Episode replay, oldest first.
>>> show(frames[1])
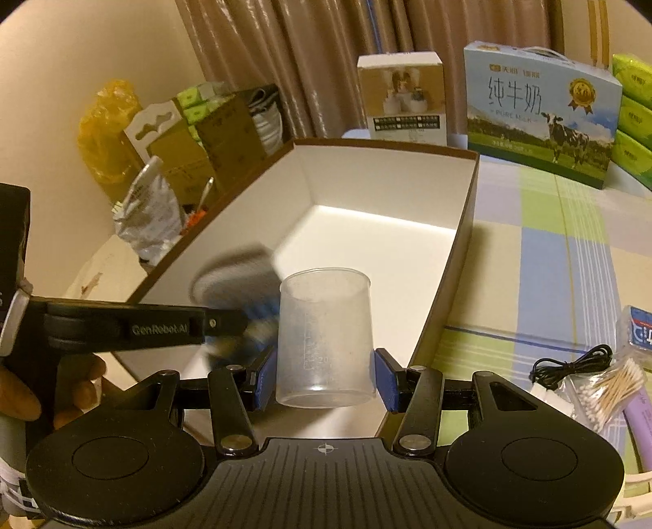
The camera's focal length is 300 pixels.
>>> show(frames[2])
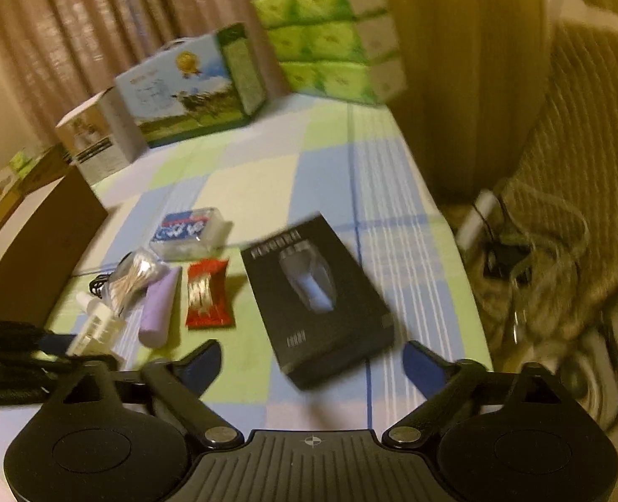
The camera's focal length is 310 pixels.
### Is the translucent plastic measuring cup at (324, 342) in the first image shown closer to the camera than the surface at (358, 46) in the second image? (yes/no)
Yes.

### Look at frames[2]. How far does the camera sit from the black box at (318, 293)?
Approx. 211 mm.

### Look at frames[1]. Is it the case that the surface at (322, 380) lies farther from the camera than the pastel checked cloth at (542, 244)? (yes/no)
No.

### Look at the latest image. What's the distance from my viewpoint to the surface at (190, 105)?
Approx. 533 mm.

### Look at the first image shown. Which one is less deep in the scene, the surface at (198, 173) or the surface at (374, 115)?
The surface at (374, 115).

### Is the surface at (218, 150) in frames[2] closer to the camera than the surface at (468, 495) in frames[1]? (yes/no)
No.

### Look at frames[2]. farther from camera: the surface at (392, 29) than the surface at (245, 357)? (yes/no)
Yes.

